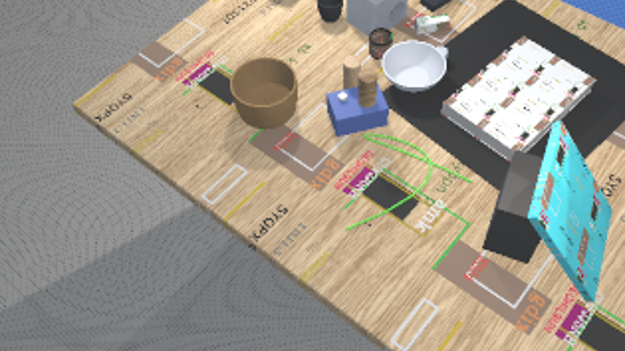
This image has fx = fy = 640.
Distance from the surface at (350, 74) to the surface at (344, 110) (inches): 2.4
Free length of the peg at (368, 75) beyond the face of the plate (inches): 2.3
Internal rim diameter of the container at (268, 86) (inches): 3.9
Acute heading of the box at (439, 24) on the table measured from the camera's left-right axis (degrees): 10
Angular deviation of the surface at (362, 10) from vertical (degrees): 1
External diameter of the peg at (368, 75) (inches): 1.1
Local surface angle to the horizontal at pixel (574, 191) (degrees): 53
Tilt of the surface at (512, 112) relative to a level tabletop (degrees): 0
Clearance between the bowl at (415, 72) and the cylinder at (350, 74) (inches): 1.6
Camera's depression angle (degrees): 56
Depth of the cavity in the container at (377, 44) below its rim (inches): 1.2
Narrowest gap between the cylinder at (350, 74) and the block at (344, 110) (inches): 0.4
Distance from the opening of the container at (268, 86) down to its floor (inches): 2.1
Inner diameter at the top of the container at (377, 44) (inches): 1.5
